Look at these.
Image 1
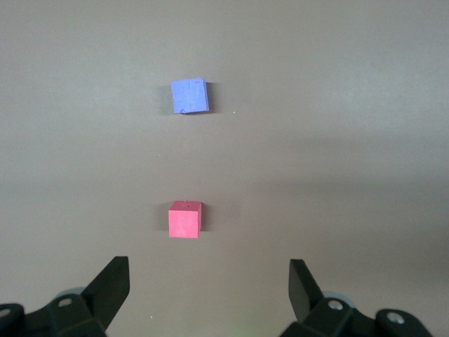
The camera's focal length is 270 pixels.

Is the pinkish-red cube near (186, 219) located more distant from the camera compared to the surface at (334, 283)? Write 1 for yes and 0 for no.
0
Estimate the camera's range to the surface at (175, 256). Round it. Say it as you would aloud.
sixty-three centimetres
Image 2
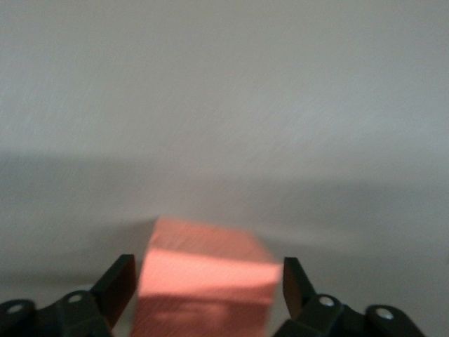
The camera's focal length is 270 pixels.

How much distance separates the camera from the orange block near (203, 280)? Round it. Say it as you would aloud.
thirteen centimetres
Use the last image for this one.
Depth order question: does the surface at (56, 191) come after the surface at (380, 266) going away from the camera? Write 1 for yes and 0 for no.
0
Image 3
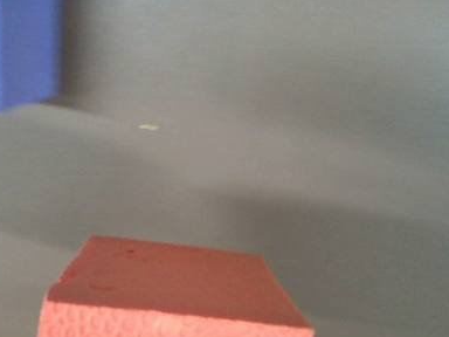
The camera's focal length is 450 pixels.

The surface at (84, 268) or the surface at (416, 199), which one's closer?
the surface at (84, 268)
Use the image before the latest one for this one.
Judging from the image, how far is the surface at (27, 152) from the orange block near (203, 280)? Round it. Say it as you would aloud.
twelve centimetres
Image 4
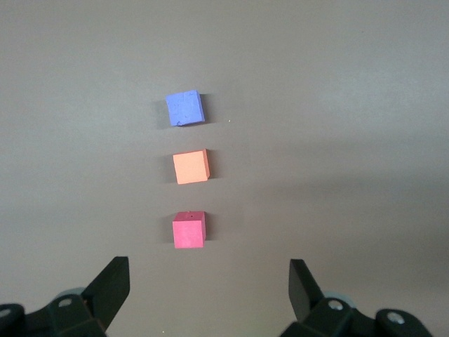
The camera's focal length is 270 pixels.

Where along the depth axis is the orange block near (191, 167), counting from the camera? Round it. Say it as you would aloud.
fifty-four centimetres
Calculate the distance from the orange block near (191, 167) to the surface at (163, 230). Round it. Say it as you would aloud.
eighteen centimetres
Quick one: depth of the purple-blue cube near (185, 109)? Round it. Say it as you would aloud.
fifty-two centimetres
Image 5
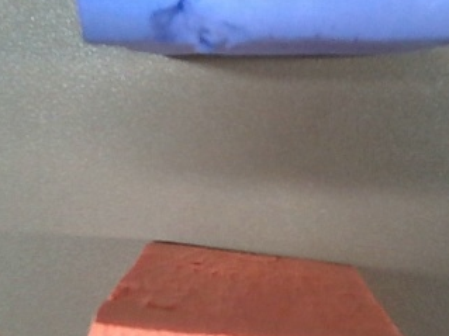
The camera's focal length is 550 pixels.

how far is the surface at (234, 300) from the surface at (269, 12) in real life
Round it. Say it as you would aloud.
six centimetres
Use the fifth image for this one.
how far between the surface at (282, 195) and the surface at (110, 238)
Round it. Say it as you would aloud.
five centimetres
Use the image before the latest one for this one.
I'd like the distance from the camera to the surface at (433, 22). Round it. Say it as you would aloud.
fifty-four centimetres
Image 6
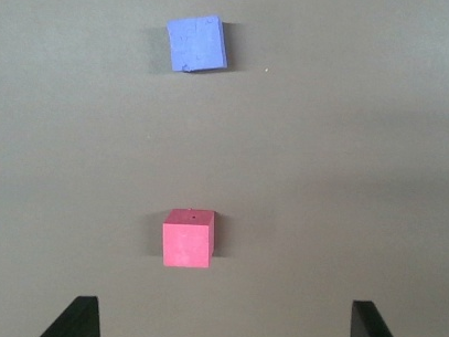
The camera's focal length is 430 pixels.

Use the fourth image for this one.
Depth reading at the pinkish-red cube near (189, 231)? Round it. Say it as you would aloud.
fifty-six centimetres
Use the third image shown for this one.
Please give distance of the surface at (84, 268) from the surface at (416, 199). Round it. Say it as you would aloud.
eighteen centimetres
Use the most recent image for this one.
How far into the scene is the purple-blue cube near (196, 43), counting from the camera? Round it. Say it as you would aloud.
fifty centimetres
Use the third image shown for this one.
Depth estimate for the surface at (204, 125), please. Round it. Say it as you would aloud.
twenty-four centimetres
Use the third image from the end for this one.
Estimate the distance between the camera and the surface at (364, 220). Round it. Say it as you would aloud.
sixty-one centimetres
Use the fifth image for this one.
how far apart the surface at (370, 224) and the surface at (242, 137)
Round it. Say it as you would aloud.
four centimetres
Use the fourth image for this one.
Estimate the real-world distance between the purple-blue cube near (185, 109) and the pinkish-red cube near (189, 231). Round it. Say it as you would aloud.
twenty-four centimetres
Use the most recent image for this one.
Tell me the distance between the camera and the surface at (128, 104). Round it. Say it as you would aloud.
fifty-nine centimetres
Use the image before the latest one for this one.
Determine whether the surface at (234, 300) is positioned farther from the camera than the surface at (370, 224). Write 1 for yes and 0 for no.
0
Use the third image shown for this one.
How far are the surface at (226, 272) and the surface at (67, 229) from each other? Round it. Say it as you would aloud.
fifteen centimetres
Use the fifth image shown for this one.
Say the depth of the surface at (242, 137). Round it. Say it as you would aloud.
fifteen centimetres
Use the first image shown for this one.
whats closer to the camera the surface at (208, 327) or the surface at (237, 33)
the surface at (237, 33)
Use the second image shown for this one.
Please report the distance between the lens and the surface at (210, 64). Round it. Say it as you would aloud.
sixteen centimetres
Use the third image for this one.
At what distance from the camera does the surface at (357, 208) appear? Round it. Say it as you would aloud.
twenty-four centimetres
